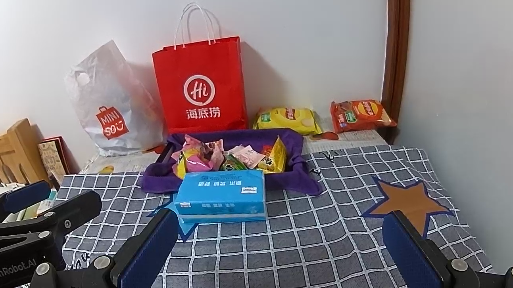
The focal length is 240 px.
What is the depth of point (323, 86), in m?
0.744
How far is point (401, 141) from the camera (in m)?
0.754
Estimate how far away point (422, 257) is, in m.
0.071
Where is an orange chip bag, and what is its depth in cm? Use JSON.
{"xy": [358, 115], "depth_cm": 70.9}
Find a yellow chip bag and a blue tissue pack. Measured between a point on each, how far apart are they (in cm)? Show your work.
Yellow chip bag: pixel (286, 119), depth ~ 68.9 cm
Blue tissue pack: pixel (222, 195), depth ~ 39.1 cm
Difference across the image ~ 19.0 cm
Depth difference = 68.9 - 39.1 = 29.8 cm
Total distance = sqrt(difference across the image**2 + depth difference**2) = sqrt(19.0**2 + 29.8**2) = 35.3 cm
